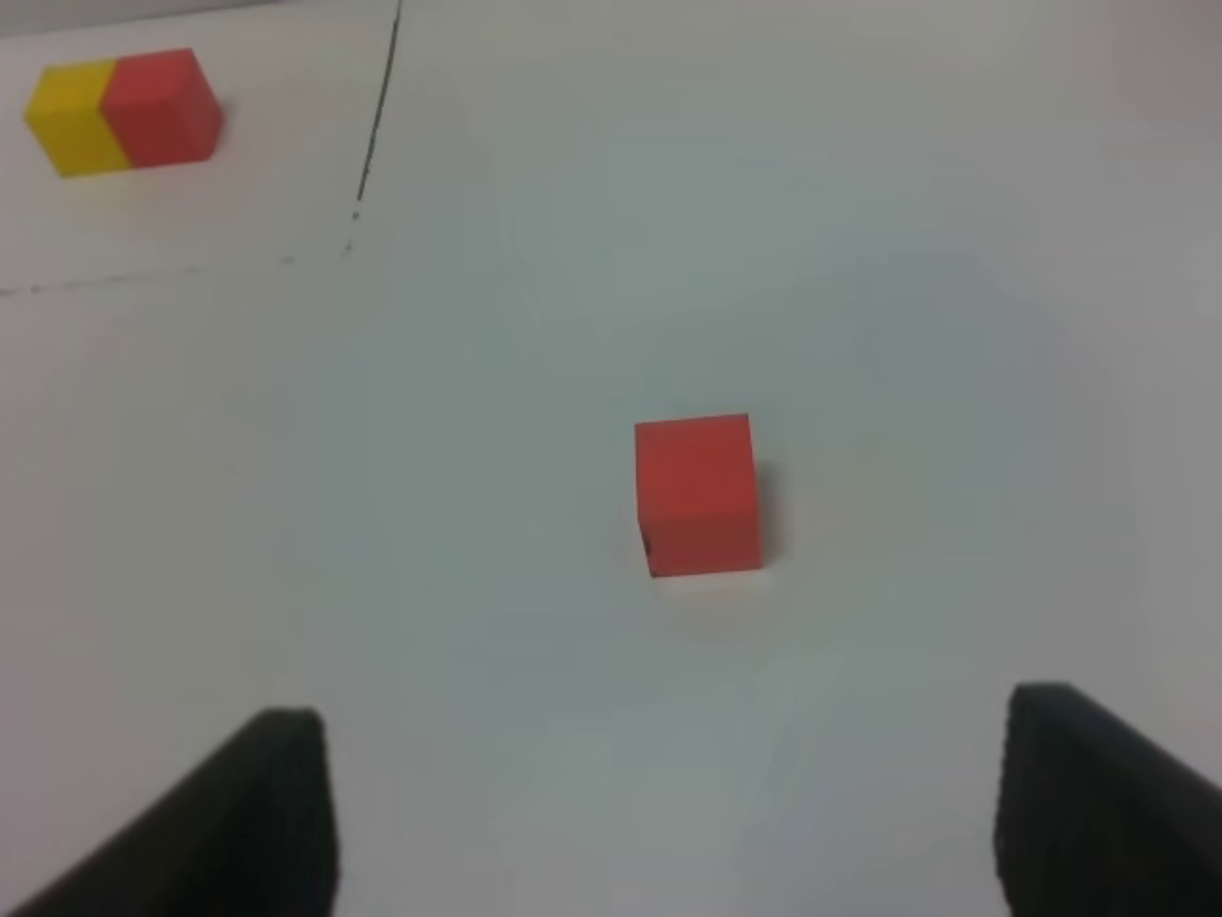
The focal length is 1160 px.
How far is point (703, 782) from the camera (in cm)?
34.9
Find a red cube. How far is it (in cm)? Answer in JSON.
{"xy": [699, 495], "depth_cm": 36.7}
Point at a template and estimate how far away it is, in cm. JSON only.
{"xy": [123, 111], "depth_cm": 53.5}
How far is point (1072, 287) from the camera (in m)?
0.455
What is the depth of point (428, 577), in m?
0.406
